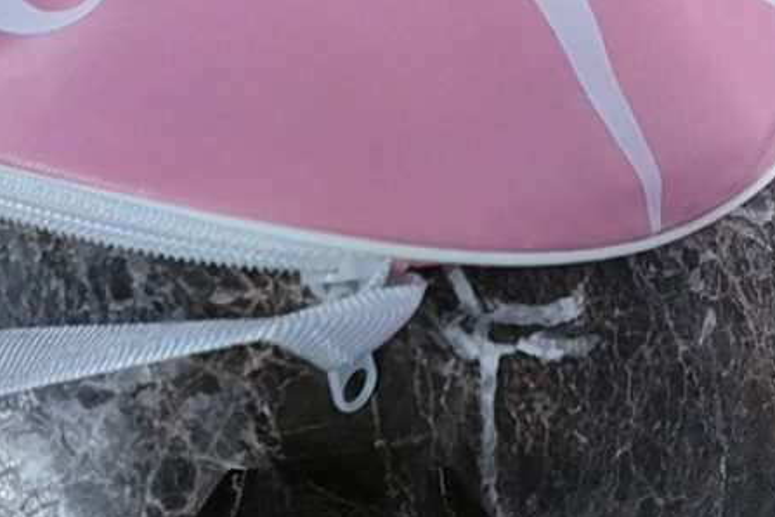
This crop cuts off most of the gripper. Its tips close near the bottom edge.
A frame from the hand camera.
how do i move the hand so it points straight at the pink fabric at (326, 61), left/right and up/down
left: 0.3 centimetres, up: 6.5 centimetres

How much distance separates the camera from the pink fabric?
approximately 9.8 centimetres

